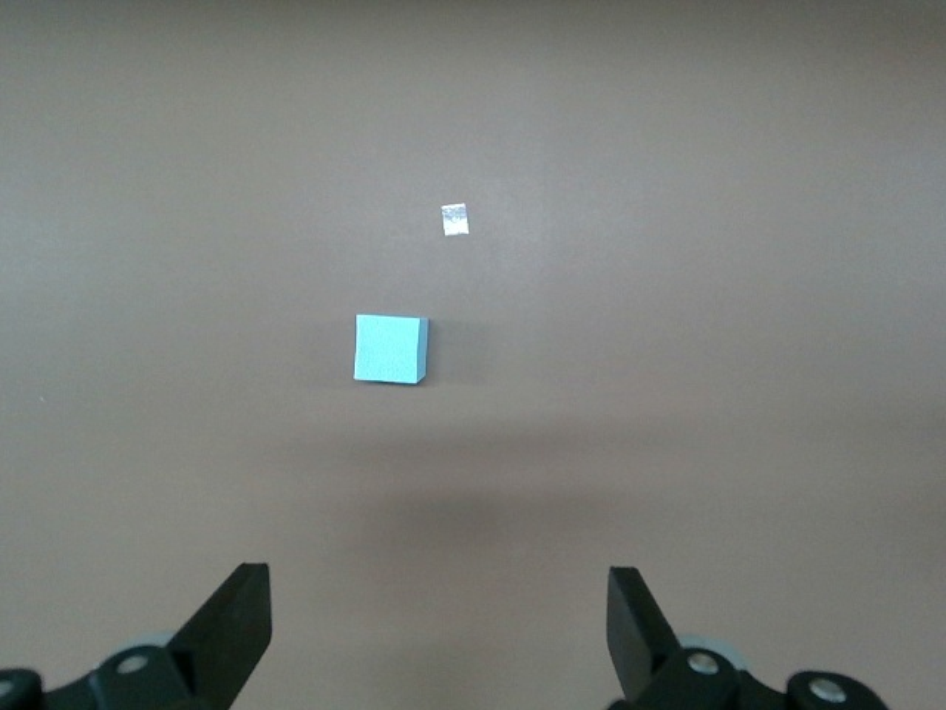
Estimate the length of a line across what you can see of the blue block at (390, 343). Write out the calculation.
Actual span ≈ 6.0 cm
Edges: (389, 382), (392, 317)
Span in the image = √((392 − 389)² + (382 − 317)²) = 65 px
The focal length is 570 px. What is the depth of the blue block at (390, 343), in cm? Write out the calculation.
Distance = focal length × actual span / span in the image = 570 × 6.0 / 65 = 52.6 cm
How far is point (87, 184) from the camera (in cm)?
58.2
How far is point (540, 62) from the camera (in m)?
0.56
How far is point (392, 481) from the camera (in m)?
0.60
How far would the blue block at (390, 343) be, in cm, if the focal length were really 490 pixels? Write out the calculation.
Distance = focal length × actual span / span in the image = 490 × 6.0 / 65 = 45.2 cm
